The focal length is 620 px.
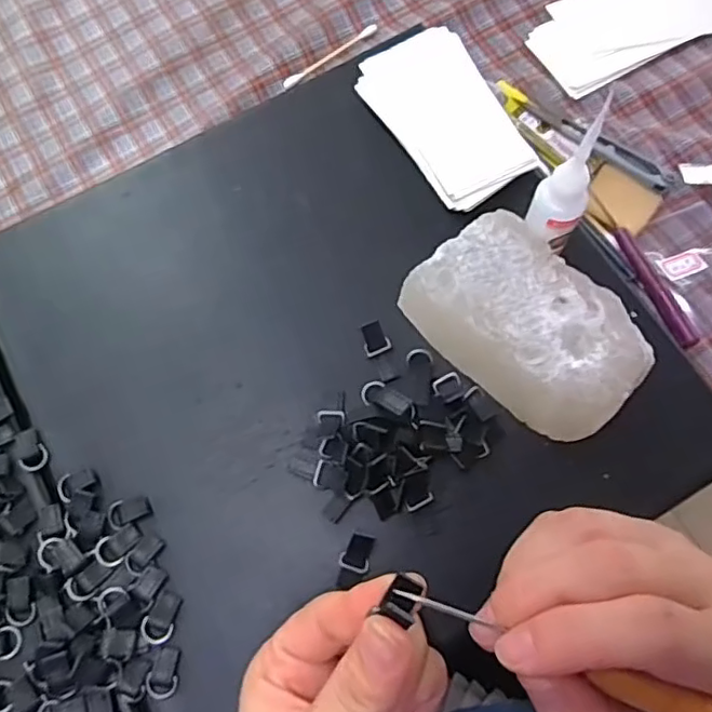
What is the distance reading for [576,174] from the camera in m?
0.277

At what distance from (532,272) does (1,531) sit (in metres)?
0.277

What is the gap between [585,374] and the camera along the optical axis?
276mm

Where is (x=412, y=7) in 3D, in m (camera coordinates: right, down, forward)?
(0.037, -0.231, 0.413)

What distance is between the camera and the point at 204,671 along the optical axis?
274 mm

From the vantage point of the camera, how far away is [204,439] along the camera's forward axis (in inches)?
12.41

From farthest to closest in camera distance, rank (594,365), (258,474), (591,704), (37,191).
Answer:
(37,191) > (258,474) > (594,365) > (591,704)

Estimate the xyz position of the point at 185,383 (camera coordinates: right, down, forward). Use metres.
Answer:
(-0.090, 0.014, 0.327)

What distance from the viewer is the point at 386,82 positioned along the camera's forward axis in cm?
35.8

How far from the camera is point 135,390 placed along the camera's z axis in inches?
12.69

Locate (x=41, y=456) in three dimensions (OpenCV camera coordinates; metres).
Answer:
(-0.155, 0.049, 0.306)

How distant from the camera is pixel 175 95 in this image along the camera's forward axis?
0.397m

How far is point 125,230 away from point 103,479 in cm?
13.6

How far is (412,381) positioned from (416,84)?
17.5 centimetres

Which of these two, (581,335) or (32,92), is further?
(32,92)

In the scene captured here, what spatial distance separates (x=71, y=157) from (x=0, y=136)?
5.0 cm

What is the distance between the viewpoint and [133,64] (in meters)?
0.405

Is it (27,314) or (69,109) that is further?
(69,109)

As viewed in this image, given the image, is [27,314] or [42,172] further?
[42,172]

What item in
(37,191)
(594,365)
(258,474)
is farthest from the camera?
(37,191)

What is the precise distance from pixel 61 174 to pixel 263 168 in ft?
0.425

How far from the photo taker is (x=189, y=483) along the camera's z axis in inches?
12.00

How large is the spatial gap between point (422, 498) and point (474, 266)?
0.369 feet
